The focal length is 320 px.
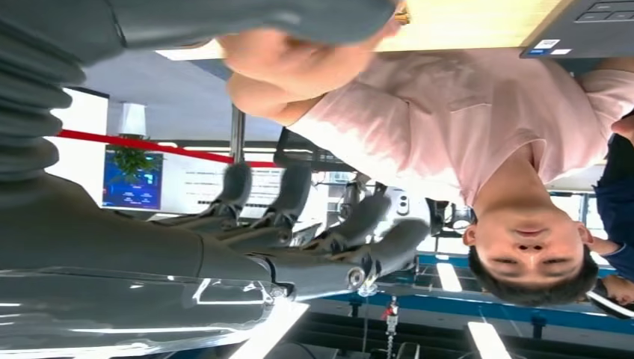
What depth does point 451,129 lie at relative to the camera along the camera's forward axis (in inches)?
21.53

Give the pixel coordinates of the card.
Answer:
[401,16]
